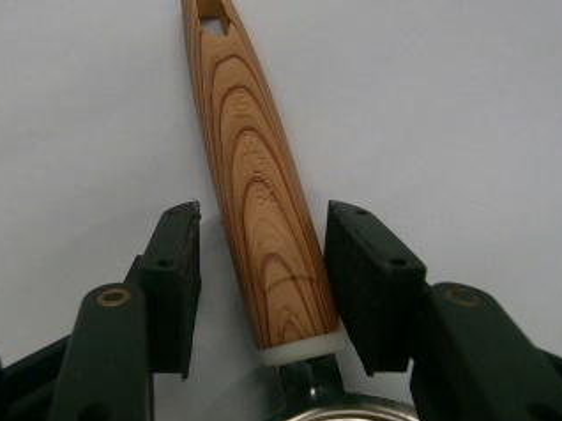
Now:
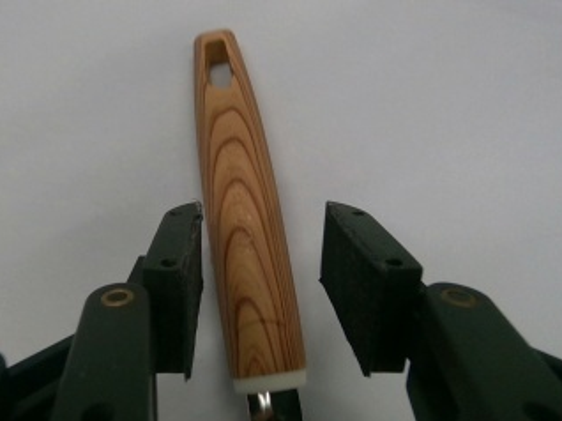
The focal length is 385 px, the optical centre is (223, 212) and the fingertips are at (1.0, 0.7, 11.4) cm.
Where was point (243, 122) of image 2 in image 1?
[247, 70]
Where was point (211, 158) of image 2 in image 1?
[214, 109]
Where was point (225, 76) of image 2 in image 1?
[221, 28]
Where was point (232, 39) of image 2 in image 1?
out of view
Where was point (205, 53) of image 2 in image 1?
[197, 5]
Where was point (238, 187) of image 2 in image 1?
[249, 136]
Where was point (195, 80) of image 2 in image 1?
[188, 44]
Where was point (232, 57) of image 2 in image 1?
[227, 6]
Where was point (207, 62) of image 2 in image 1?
[200, 15]
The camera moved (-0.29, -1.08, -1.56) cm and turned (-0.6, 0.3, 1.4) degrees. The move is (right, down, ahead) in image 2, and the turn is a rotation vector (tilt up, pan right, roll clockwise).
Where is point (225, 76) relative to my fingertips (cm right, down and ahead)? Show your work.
Same point in image 1: (221, 28)
Lens distortion: small
With the camera's turn undone = (221, 28) rotated by (0.6, -0.3, -1.4) degrees = (214, 23)
Shift in y = 23 − 76 = -53 px
Pixels from centre = 23 − 212 = -189 px
Depth = (focal length × move down − pixels from centre × move ahead) / shift = (385 × (-1.08) − (-189) × (-1.56)) / (-53) = (-415.8 − 294.84) / (-53) = -710.64 / (-53) = 13.4 cm
Right of the camera = (x − centre x) × depth / focal length = (225 − 223) × 13.4 / 385 = 0.1 cm
Down from the camera = (y − centre y) × depth / focal length = (76 − 212) × 13.4 / 385 = -4.7 cm
Offset = (right, down, depth) − fingertips = (0.1, -4.7, 13.4) − (1.0, 0.7, 11.4) = (-0.9, -5.4, 2.0) cm
If I closed now, would that point be between the fingertips? no
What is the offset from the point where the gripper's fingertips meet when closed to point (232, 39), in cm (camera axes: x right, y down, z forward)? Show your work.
Same point in image 1: out of view, so can't triangulate
Depth by eye ≈ 14.1 cm
Right of the camera = (x − centre x) × depth / focal length = (232 − 223) × 14.1 / 385 = 0.3 cm
Down from the camera = (y − centre y) × depth / focal length = (39 − 212) × 14.1 / 385 = -6.3 cm
Offset = (right, down, depth) − fingertips = (0.3, -6.3, 14.1) − (1.0, 0.7, 11.4) = (-0.7, -7.0, 2.7) cm
If I closed now, would that point be between the fingertips? no
